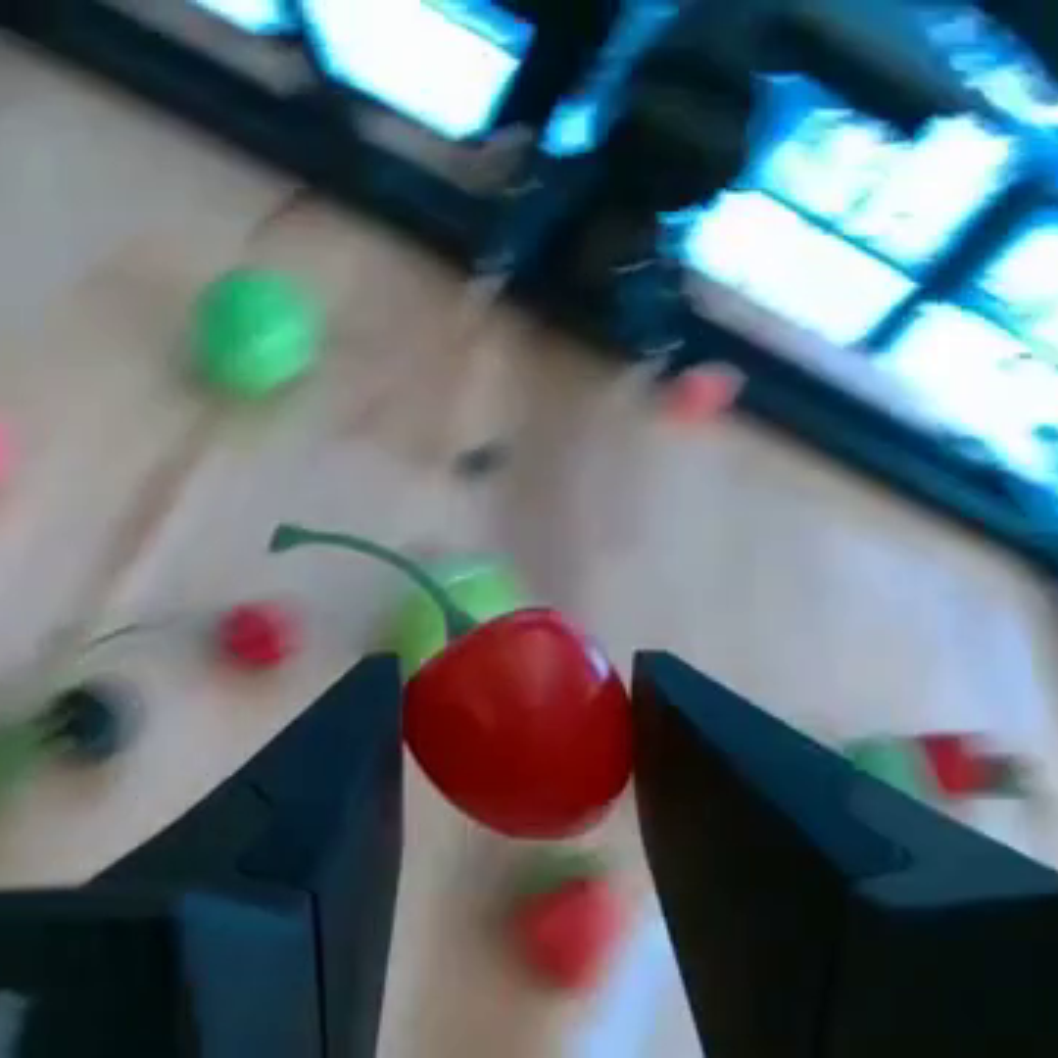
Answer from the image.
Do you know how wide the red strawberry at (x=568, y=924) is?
Around 3.4 centimetres

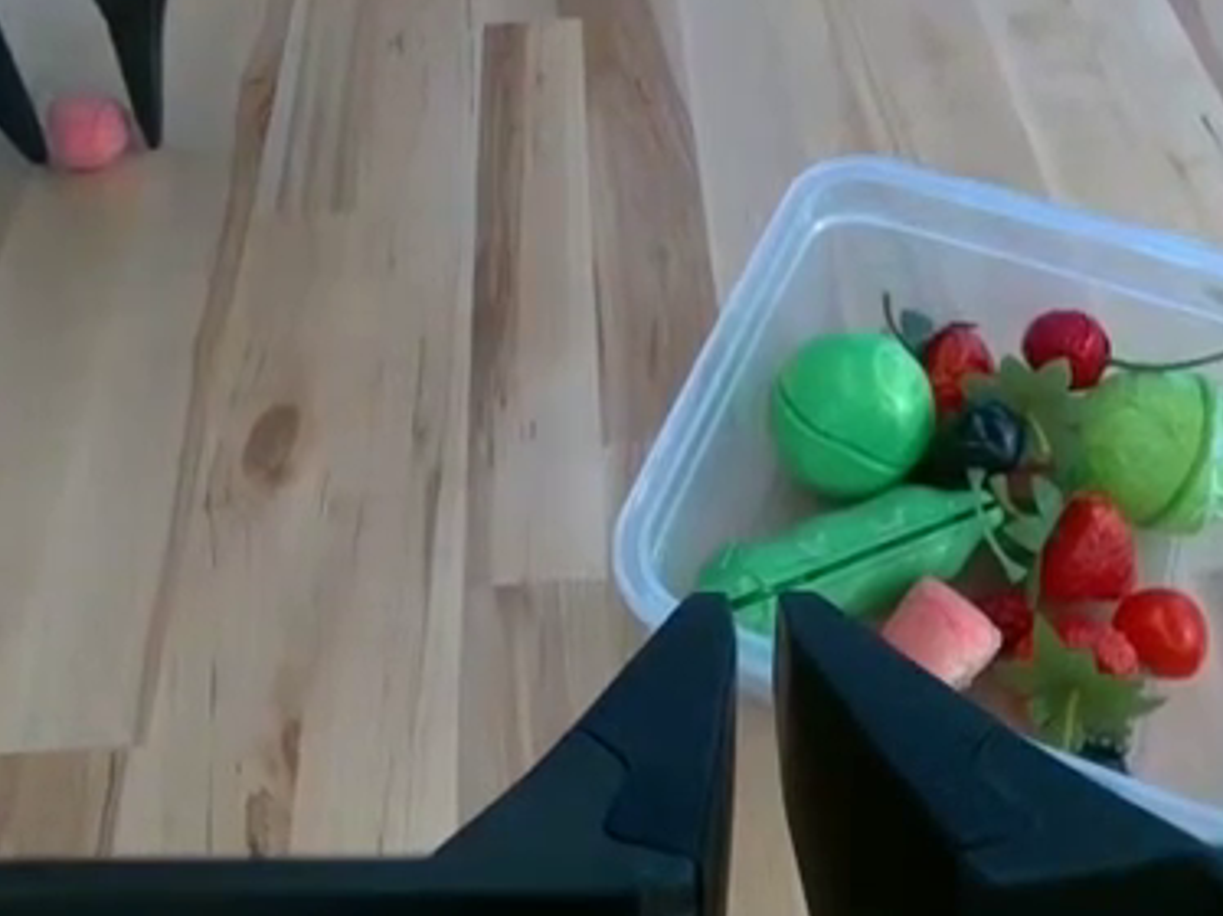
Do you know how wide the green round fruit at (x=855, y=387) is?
Around 5.2 centimetres

